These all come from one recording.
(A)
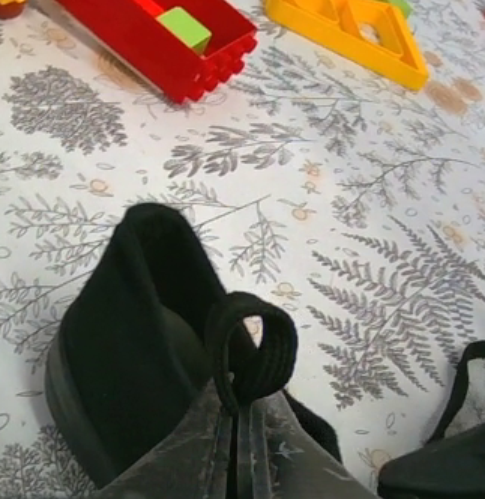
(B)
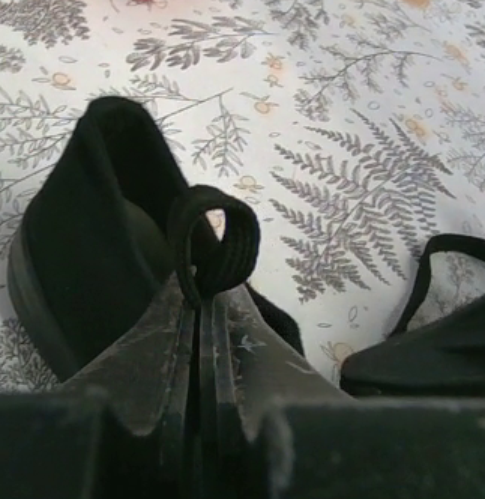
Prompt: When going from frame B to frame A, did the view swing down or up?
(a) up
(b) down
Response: (a) up

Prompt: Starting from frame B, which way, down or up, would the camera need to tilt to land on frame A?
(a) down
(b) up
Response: (b) up

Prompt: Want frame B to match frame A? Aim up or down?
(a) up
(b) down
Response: (a) up

